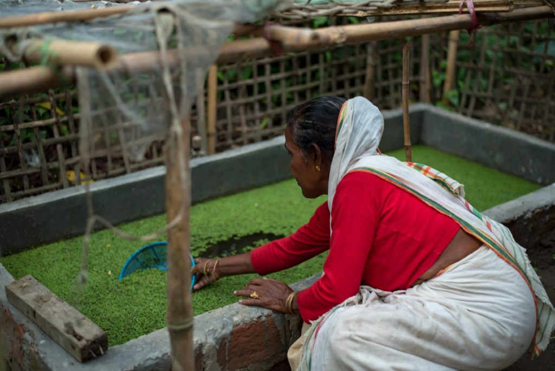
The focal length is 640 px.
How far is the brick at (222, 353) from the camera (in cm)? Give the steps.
Endpoints: (223, 337), (222, 370)
Physical span ≈ 13.7 cm
Span in the image = √((223 − 222)² + (370 − 337)²) = 33 px
Distance = focal length × physical span ÷ span in the image = 640 × 13.7 ÷ 33 = 265.7 cm
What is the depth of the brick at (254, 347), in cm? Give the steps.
Endpoints: (228, 344), (289, 344)
Physical span ≈ 25.7 cm
Span in the image = 289 − 228 = 61 px
Distance = focal length × physical span ÷ span in the image = 640 × 25.7 ÷ 61 = 269.6 cm
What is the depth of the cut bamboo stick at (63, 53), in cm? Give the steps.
Endpoints: (24, 49), (115, 57)
Physical span ≈ 22.7 cm
Span in the image = √((115 − 24)² + (57 − 49)²) = 91 px
Distance = focal length × physical span ÷ span in the image = 640 × 22.7 ÷ 91 = 159.6 cm
